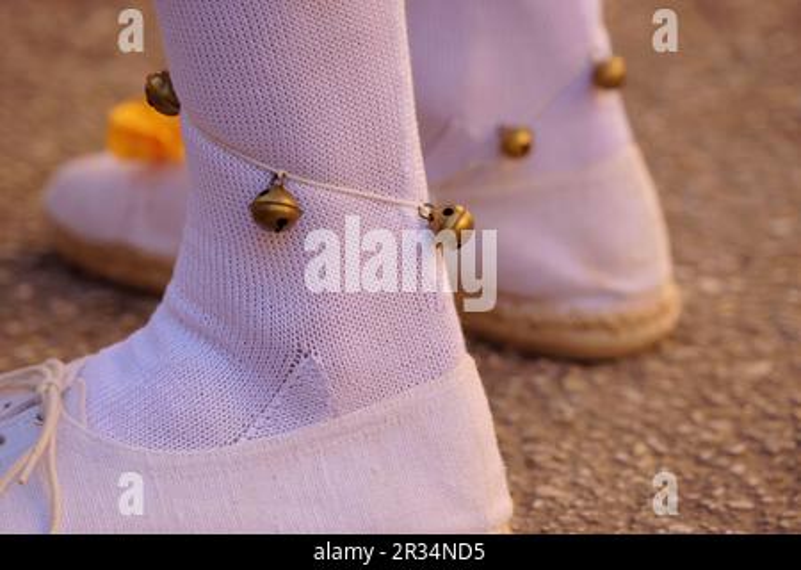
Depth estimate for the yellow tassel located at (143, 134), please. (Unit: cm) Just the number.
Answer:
90
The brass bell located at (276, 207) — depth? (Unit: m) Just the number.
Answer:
0.65
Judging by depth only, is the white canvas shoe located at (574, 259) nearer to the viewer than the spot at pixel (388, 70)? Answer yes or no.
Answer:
no
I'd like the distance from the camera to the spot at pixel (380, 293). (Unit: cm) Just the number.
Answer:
66
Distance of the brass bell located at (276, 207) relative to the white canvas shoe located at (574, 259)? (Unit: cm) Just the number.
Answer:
23
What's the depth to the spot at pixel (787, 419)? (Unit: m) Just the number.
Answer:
0.81
